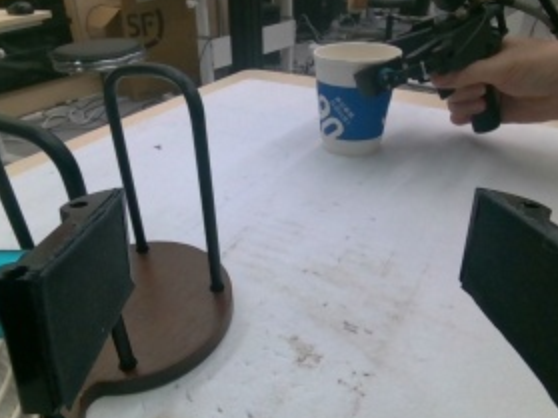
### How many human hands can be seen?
One hand.

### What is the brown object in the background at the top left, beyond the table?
It is a cardboard box with dark lettering on it.

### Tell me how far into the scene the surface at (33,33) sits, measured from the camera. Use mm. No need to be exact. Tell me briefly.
Looks like 2292 mm.

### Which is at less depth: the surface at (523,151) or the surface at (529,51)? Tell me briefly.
The surface at (529,51) is closest.

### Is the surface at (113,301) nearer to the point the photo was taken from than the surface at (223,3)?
Yes

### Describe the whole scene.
A white tabletop with some dirty marks holds a rack with a round brown base and curved black rods on the left. Farther back, a hand holds a black gripping device next to a blue and white cup. Dark gripper jaws show at both sides, and a cardboard box is in the background.

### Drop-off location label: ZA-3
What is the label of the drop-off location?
The drop-off location is labelled ZA-3.

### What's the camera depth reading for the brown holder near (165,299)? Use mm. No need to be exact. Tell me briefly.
242 mm or so.

